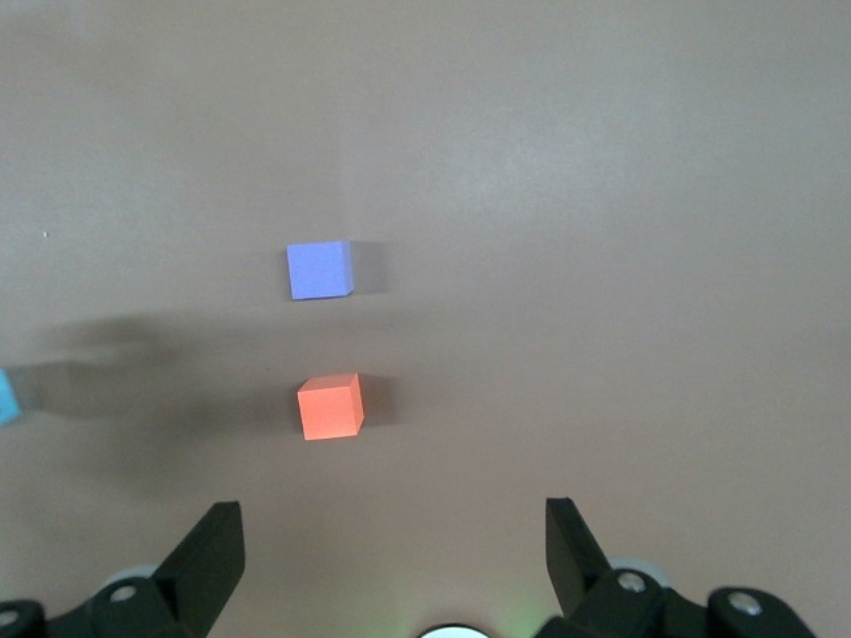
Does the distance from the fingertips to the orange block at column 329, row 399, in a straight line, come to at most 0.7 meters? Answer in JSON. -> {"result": true}
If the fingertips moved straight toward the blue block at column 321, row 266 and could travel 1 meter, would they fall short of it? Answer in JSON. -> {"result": false}
